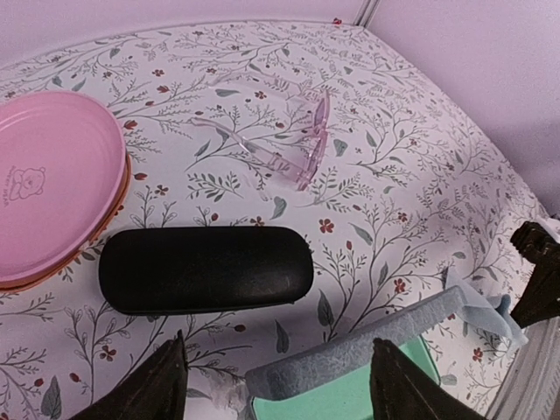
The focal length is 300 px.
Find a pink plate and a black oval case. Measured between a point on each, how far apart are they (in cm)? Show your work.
Pink plate: pixel (63, 150), depth ≈ 22.7 cm
Black oval case: pixel (170, 270), depth ≈ 18.9 cm
Gap across the image ≈ 15.9 cm
Depth gap = 22.7 − 18.9 = 3.8 cm
Total distance = √(gap across the image² + depth gap²) = √(15.9² + 3.8²) = 16.3 cm
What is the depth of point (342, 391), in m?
0.20
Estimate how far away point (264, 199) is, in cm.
28.4
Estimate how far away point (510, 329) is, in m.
0.22
